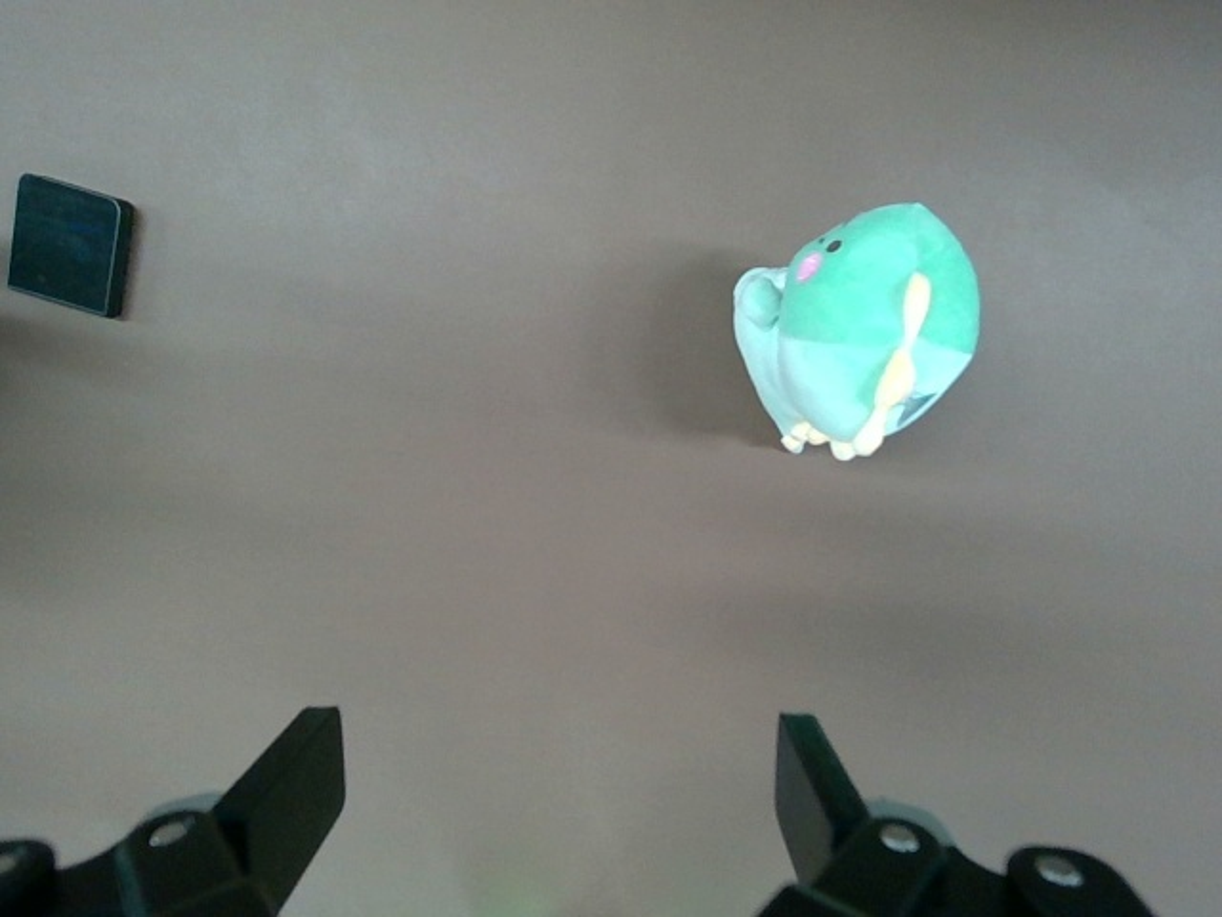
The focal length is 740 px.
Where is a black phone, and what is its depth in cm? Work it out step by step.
Position in the image: (71, 241)
Edges: (62, 305), (79, 188)
Apparent size = √((79 − 62)² + (305 − 188)²) = 118 px
Physical size ≈ 8.5 cm
Depth = focal length × physical size / apparent size = 740 × 8.5 / 118 = 53.3 cm
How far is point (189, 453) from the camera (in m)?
0.57
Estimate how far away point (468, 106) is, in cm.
51.5
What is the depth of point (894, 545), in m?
0.58
